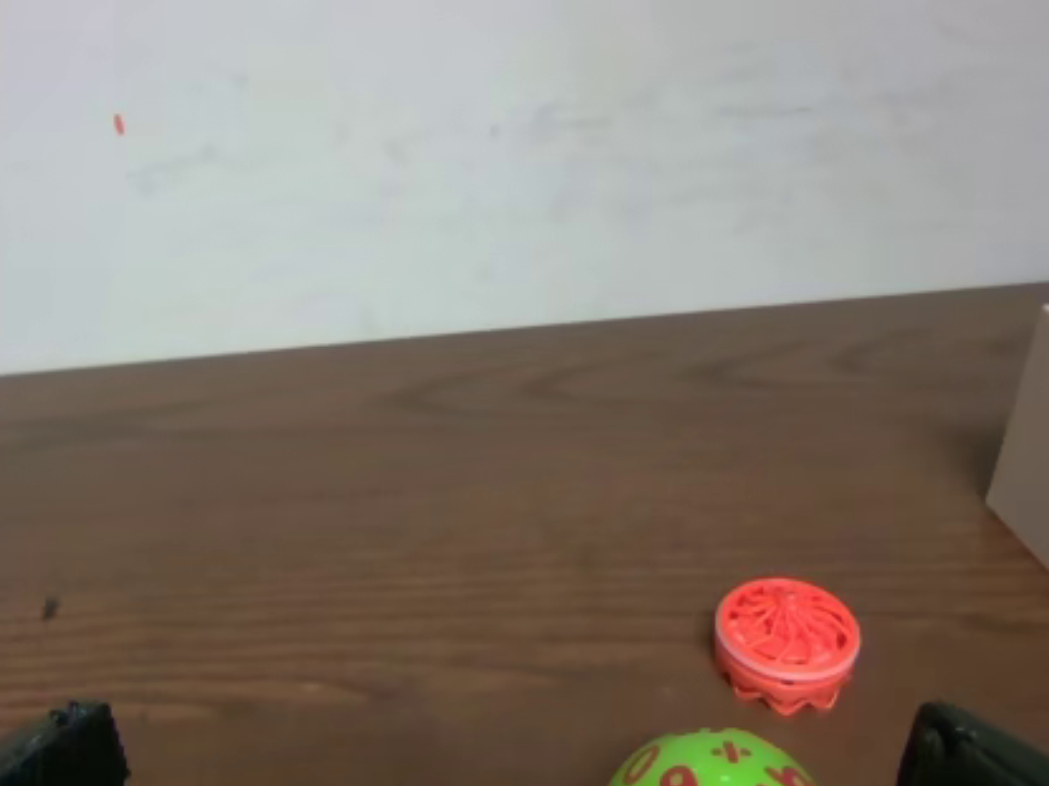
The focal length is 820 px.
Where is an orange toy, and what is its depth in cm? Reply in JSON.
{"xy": [784, 628], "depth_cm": 30.4}
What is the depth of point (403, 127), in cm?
52.7
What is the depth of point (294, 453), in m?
0.486
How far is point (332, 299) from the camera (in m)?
0.587
